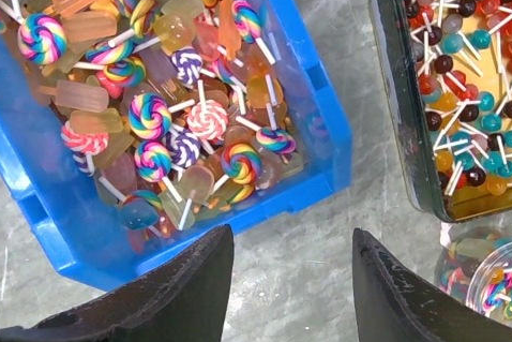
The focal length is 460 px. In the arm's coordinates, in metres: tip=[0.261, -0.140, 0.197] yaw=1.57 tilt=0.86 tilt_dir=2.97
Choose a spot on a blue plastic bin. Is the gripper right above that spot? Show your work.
Blue plastic bin: pixel (73, 223)
Going straight down, the gripper lands at: (256, 201)
Error right in the picture ≈ -0.092 m
Error up in the picture ≈ -0.007 m
Picture right, in the arm's axes = (cos(yaw), sin(yaw)) = (cos(1.57), sin(1.57)) = (0.001, 1.000)
Picture up, in the arm's axes = (-sin(yaw), cos(yaw)) = (-1.000, 0.001)
Move = error right × picture right + error up × picture up = -0.092 × (0.001, 1.000) + (-0.007) × (-1.000, 0.001) = (0.007, -0.092) m
Target = tip + move = (0.261, -0.140) + (0.007, -0.092) = (0.268, -0.232) m
Length of the move = √(0.007² + (-0.092)²) = 0.092 m
Lined up (within 0.02 m)? 0.092 ≥ 0.02, so no
